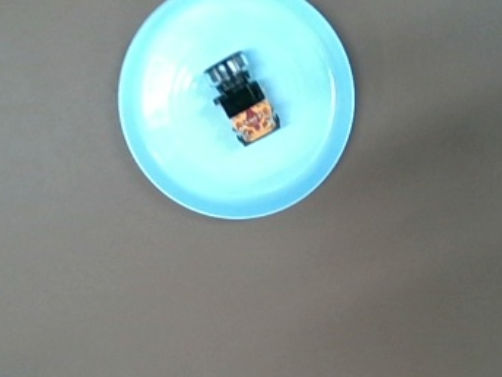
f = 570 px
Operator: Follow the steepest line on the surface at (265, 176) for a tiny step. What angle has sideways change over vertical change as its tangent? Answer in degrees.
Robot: 85 degrees.
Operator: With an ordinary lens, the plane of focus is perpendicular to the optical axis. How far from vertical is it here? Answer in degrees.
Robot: 80 degrees.
